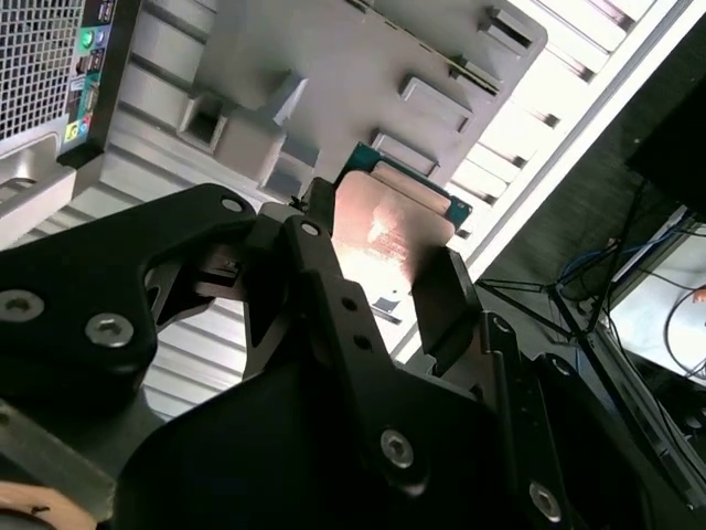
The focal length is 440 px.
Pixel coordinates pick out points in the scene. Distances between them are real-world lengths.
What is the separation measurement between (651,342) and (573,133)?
1.34m

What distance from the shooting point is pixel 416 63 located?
324 mm

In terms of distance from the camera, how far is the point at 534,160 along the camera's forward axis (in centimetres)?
36.7

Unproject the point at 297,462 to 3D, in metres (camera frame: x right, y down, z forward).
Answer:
(-0.008, 0.028, 0.062)

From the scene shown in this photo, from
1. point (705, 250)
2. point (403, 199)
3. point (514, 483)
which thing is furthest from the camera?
point (705, 250)

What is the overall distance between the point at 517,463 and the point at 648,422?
4.253ft

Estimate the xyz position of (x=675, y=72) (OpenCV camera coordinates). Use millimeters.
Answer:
(810, -475, 1080)

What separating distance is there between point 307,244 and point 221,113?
0.867 feet

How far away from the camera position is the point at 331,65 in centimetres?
32.7

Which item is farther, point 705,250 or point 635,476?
point 705,250

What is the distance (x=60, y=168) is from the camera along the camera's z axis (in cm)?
31.5

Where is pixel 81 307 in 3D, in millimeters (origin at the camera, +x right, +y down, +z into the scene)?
(-40, 7, 64)

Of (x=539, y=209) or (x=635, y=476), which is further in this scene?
(x=539, y=209)

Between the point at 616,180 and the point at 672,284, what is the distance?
0.34m

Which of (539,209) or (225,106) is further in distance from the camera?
(539,209)

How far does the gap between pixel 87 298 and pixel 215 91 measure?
1.031 ft

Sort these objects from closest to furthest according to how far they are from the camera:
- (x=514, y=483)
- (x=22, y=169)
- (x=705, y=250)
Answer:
(x=514, y=483)
(x=22, y=169)
(x=705, y=250)

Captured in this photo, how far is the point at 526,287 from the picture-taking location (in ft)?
4.36

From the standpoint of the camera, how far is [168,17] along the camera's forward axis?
0.32 meters

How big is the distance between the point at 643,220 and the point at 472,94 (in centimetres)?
121.2

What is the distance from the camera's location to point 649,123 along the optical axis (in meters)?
1.15

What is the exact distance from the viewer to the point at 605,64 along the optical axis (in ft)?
1.07

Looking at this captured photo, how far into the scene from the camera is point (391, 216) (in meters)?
0.14
